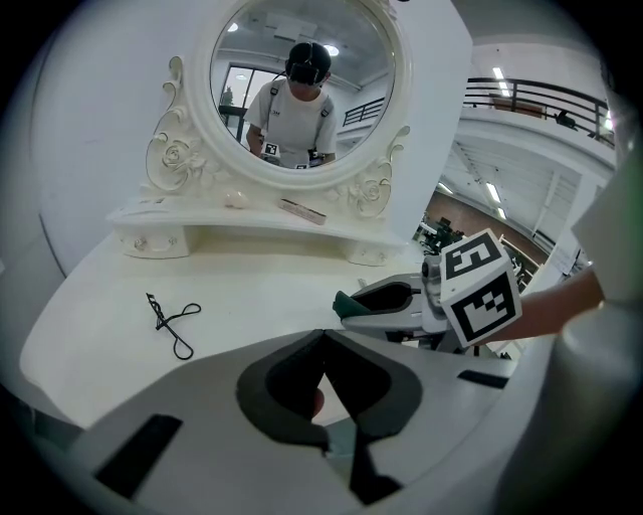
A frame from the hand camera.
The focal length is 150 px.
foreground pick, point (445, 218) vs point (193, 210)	point (193, 210)
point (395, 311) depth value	15.2 cm
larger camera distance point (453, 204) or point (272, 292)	point (453, 204)
